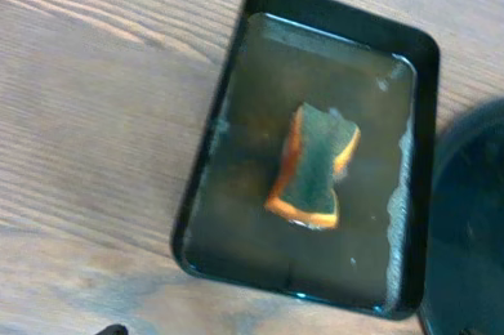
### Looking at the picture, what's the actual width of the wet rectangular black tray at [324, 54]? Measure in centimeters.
19.1cm

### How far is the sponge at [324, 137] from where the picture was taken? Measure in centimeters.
33.7cm

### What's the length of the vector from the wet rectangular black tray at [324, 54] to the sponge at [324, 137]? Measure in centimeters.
10.7cm

